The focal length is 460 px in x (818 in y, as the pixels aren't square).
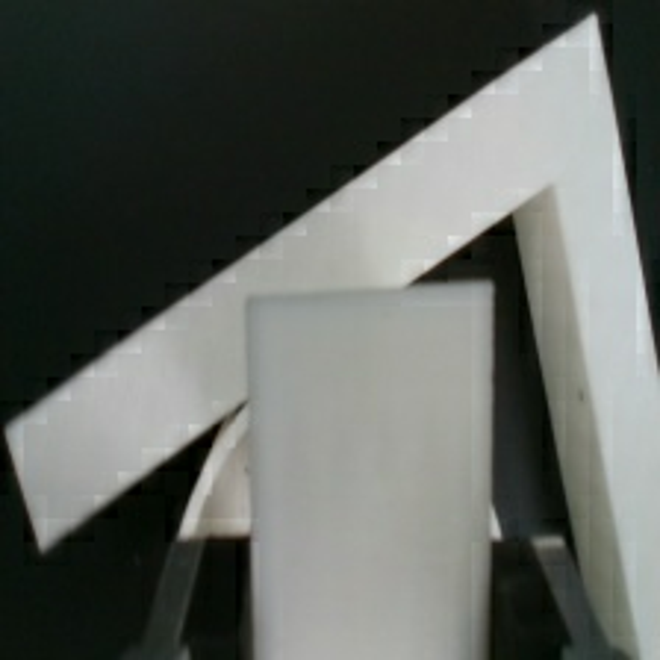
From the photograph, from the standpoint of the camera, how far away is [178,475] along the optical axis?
15.9cm

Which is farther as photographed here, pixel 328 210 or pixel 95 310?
pixel 95 310

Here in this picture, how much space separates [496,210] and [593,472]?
58 millimetres

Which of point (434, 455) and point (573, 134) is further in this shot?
point (573, 134)

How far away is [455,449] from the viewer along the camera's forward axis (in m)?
0.074

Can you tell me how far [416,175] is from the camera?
12.8 cm

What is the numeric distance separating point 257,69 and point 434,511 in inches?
4.29

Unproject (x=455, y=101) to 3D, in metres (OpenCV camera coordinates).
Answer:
(0.041, -0.042, 0.157)

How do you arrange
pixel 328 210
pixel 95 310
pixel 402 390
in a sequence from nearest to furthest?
pixel 402 390 → pixel 328 210 → pixel 95 310

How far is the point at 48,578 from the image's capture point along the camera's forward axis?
6.25 inches

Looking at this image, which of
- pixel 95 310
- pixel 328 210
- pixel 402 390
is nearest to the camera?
pixel 402 390

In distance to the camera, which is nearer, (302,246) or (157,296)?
(302,246)

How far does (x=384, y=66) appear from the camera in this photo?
0.155m

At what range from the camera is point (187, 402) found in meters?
0.129

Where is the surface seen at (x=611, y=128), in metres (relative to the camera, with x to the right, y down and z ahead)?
(0.077, -0.031, 0.130)

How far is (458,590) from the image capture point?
0.075 m

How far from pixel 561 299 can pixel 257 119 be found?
10.0 centimetres

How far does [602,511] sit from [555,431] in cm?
2.4

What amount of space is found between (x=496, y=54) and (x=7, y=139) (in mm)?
160

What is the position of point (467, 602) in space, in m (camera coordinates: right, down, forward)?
(0.021, 0.025, 0.075)

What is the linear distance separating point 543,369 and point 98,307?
15.1 centimetres

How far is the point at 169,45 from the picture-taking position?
150mm

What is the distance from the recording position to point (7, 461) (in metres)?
0.155
